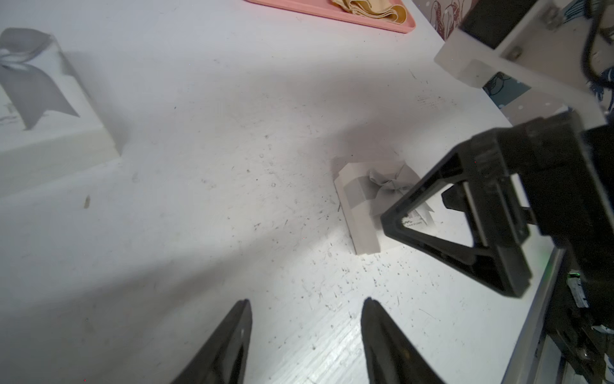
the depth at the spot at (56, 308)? 116 mm
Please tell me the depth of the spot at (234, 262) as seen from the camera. 157 mm
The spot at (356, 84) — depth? 303 mm
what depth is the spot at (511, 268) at 93 mm
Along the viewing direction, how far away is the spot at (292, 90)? 250 mm
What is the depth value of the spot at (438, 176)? 116 mm
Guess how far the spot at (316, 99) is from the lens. 259 mm
